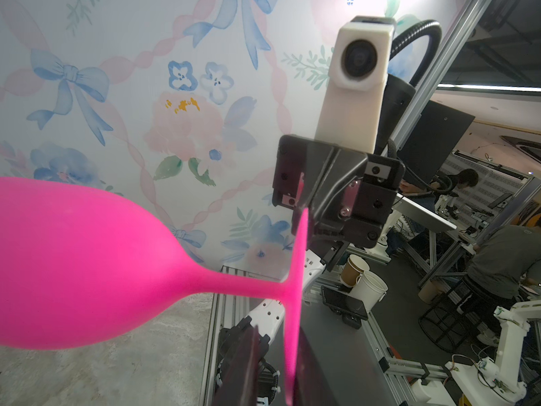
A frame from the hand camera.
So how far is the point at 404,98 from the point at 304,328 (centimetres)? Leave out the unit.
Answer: 61.3
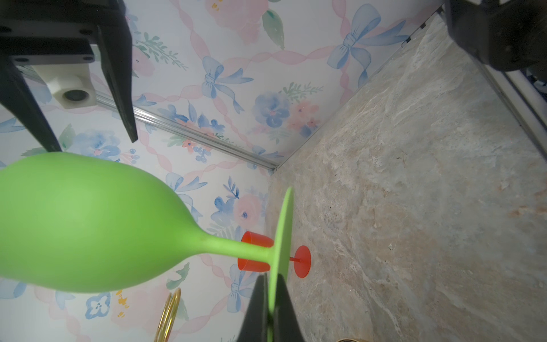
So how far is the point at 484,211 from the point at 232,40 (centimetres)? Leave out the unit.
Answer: 57.4
